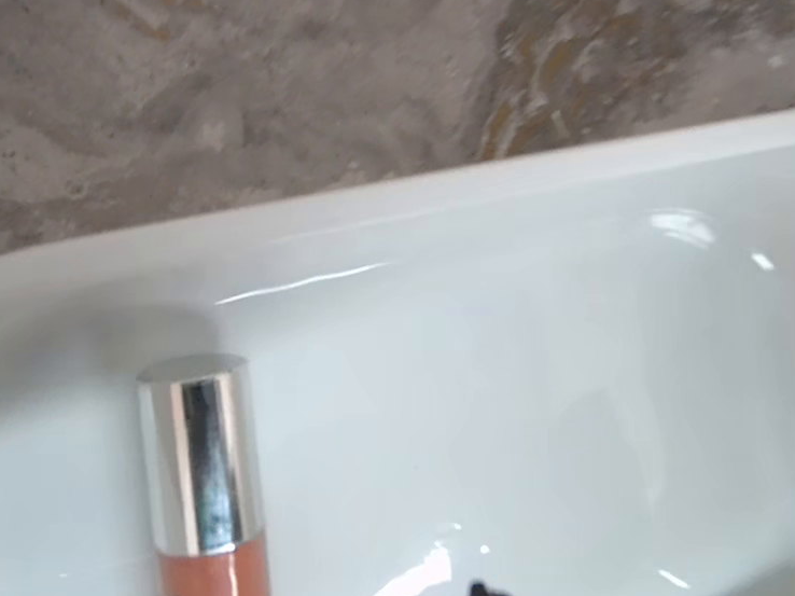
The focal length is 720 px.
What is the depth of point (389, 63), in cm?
16.6
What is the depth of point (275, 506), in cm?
15.7
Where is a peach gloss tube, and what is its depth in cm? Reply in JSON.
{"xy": [209, 560], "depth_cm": 13.3}
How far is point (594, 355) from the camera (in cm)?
18.0
